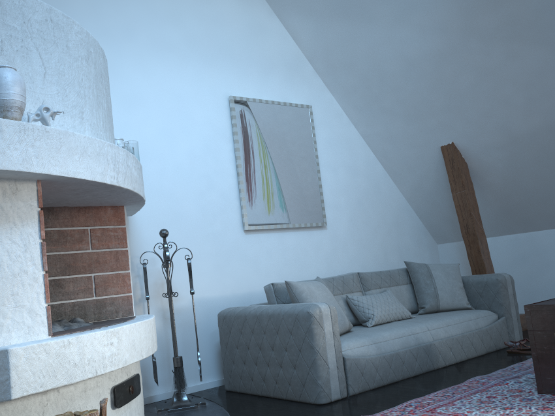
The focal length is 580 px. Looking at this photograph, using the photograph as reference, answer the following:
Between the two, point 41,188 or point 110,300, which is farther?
point 110,300

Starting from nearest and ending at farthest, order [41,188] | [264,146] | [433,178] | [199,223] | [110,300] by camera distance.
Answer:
[41,188] < [110,300] < [199,223] < [264,146] < [433,178]

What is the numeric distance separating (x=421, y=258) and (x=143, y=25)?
3774mm

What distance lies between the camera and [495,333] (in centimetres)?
477

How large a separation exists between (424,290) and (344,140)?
177cm

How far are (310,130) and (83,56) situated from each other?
9.27 ft

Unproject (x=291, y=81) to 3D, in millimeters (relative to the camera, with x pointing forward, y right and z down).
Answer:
(5598, 134, -1216)

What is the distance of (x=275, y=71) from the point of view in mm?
5491

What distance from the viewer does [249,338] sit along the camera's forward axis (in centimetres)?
404

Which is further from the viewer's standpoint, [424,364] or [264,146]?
[264,146]

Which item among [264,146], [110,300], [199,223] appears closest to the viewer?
[110,300]

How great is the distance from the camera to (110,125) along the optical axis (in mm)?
3487

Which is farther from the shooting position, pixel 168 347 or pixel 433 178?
pixel 433 178

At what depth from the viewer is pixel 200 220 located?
15.4 ft

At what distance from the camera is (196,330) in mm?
4063

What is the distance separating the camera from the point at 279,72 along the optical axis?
18.1ft

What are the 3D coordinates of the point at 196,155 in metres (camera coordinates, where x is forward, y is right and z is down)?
(4.77, -0.67, -0.43)

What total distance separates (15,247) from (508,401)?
2.62 m

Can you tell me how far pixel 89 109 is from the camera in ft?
10.3

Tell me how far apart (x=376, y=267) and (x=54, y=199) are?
361 centimetres

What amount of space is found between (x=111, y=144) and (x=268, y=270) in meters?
2.37

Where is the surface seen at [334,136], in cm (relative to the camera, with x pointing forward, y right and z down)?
(585, 57, -72)

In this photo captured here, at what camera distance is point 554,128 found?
4.92 metres
